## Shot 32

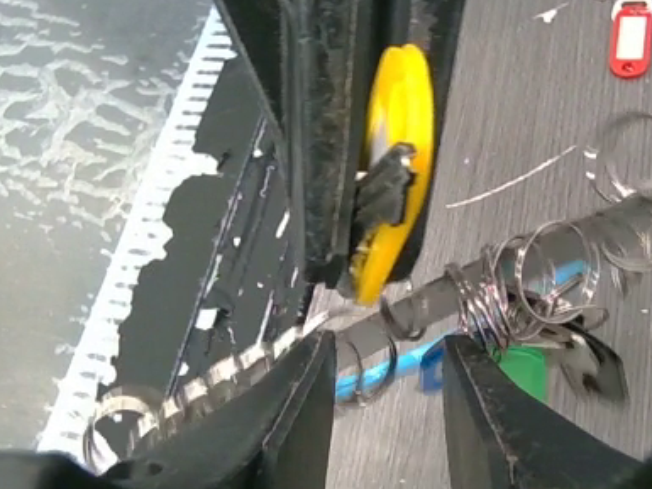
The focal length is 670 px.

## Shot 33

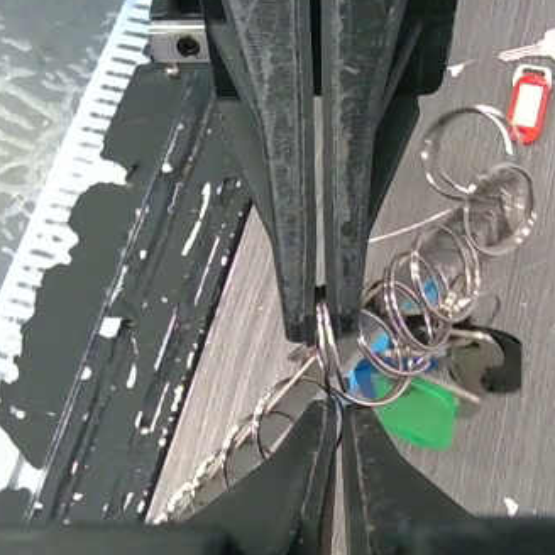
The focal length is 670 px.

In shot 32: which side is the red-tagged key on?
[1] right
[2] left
[1] right
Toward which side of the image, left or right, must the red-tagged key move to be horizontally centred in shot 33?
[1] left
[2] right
[1] left
